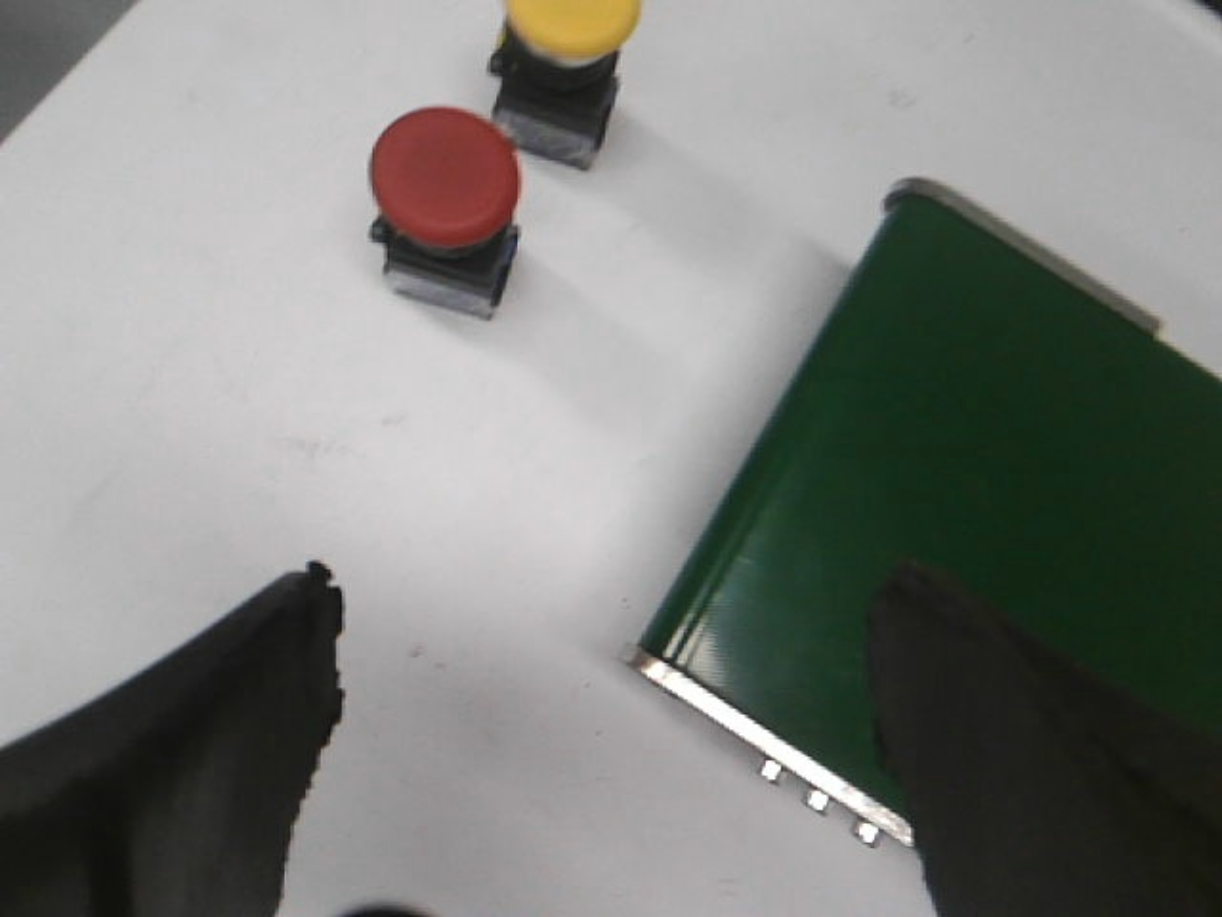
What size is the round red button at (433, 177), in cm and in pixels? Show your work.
Physical size ~ 3.7 cm
Opposite edges: (371, 177), (518, 177)
Apparent size = 518 - 371 = 147 px
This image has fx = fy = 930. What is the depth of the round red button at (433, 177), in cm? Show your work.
Depth = focal length * physical size / apparent size = 930 * 3.7 / 147 = 23.4 cm
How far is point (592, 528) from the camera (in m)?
0.30
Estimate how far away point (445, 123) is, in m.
0.24
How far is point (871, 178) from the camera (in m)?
0.34
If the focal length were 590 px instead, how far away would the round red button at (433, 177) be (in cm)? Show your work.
Depth = focal length * physical size / apparent size = 590 * 3.7 / 147 = 14.9 cm
